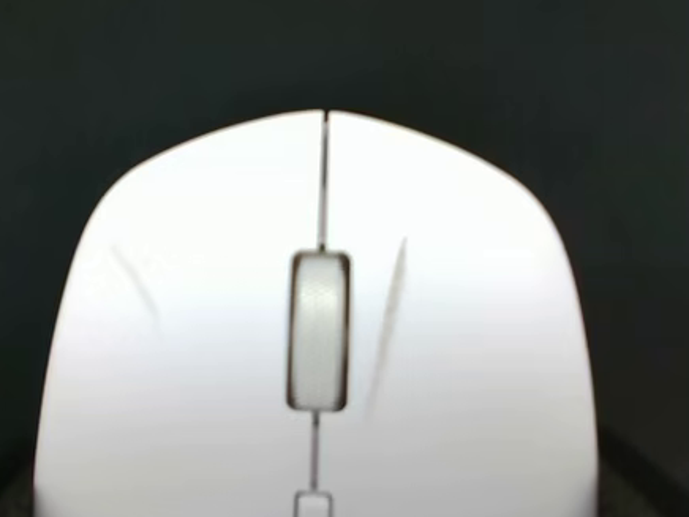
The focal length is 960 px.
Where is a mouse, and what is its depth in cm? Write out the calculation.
Position in the image: (318, 394)
Endpoints: (51, 355), (587, 355)
Apparent span = 587 - 51 = 536 px
Real span: about 5.5 cm
Depth = focal length * real span / apparent span = 960 * 5.5 / 536 = 9.9 cm
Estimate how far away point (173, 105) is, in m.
0.11
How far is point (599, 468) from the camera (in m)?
0.10
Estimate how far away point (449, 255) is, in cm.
9.9
